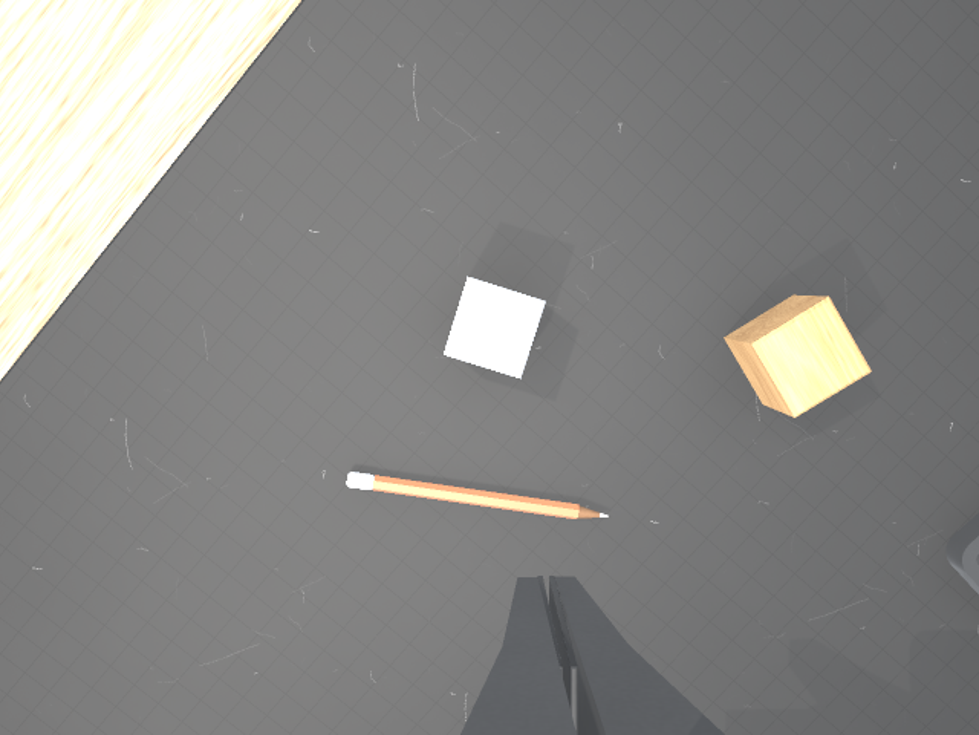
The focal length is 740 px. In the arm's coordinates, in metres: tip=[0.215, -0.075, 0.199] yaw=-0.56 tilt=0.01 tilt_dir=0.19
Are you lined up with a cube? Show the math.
Cube: pixel (494, 328)
Where the gripper would land: (497, 398)
Gap right in the image ≈ -0.002 m
Gap up in the image ≈ 0.035 m
Image right, in the arm's axes = (cos(yaw), sin(yaw)) = (cos(-0.56), sin(-0.56)) = (0.847, -0.531)
Image up, in the arm's axes = (-sin(yaw), cos(yaw)) = (0.531, 0.847)
Move = gap right * image right + gap up * image up = -0.002 * (0.847, -0.531) + 0.035 * (0.531, 0.847) = (0.017, 0.031) m
Goal = tip + move = (0.215, -0.075) + (0.017, 0.031) = (0.232, -0.044) m
Distance to move = sqrt(0.017^2 + 0.031^2) = 0.035 m
Lined up (within 0.02 m)? 0.035 >= 0.02, so no
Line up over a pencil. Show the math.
Pencil: pixel (470, 496)
Where the gripper would land: (497, 398)
Gap right in the image ≈ -0.014 m
Gap up in the image ≈ -0.045 m
Image right, in the arm's axes = (cos(yaw), sin(yaw)) = (cos(-0.56), sin(-0.56)) = (0.847, -0.531)
Image up, in the arm's axes = (-sin(yaw), cos(yaw)) = (0.531, 0.847)
Move = gap right * image right + gap up * image up = -0.014 * (0.847, -0.531) + (-0.045) * (0.531, 0.847) = (-0.036, -0.031) m
Goal = tip + move = (0.215, -0.075) + (-0.036, -0.031) = (0.179, -0.106) m
Distance to move = sqrt((-0.036)^2 + (-0.031)^2) = 0.048 m
Lined up before the move (within 0.02 m)? 0.048 >= 0.02, so no
